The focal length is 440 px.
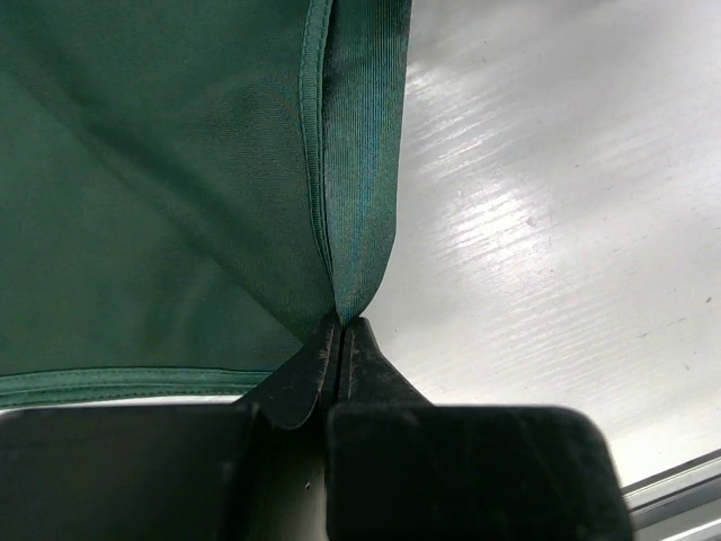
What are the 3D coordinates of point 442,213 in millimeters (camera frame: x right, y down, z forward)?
(31, -25, 174)

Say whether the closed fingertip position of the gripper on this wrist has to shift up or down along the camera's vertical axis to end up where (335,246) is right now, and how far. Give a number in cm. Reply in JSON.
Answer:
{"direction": "up", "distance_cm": 2.6}

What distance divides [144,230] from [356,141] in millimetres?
84

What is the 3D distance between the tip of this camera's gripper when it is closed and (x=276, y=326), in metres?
0.029

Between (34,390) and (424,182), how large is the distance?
0.617 ft

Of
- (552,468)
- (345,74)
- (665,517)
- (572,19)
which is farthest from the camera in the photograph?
(665,517)

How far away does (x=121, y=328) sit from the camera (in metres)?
0.174

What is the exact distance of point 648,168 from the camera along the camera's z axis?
0.172m

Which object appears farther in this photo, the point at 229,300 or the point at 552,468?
the point at 229,300

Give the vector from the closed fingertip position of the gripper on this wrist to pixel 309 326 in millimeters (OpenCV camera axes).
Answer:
(-13, 1, 6)

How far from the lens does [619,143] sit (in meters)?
0.169

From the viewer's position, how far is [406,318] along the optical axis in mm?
186

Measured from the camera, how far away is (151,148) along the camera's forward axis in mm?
149

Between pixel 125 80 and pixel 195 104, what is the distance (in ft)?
0.081

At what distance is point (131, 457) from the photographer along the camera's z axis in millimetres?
32

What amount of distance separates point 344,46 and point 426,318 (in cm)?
10.7

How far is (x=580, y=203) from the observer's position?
17.5 centimetres

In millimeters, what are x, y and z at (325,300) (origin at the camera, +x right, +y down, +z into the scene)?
(-13, 8, 150)

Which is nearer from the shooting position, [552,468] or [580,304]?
[552,468]

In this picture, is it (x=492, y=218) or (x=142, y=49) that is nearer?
(x=142, y=49)

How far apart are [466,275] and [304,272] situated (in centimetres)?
7.0

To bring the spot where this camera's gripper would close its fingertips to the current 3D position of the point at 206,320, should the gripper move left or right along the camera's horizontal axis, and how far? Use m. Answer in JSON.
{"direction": "left", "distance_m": 0.053}

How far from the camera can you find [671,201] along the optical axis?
17.6 cm

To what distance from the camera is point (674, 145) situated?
0.170m

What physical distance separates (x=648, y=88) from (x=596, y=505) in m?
0.184

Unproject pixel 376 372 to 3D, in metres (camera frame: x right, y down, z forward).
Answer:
(0.003, 0.020, 0.094)

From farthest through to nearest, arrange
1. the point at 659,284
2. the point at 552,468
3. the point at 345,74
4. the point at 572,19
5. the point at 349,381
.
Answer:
1. the point at 659,284
2. the point at 572,19
3. the point at 345,74
4. the point at 349,381
5. the point at 552,468
